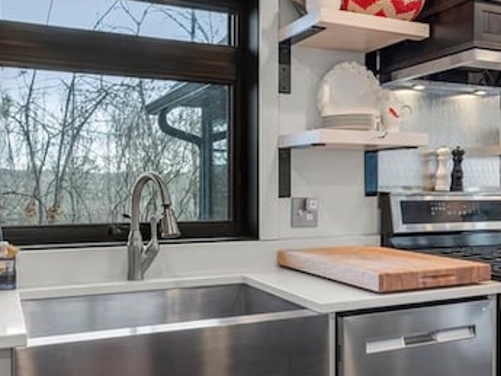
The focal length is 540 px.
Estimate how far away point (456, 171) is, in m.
2.460
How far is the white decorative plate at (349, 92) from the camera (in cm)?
229.3
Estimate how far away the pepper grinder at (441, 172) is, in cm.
243.8
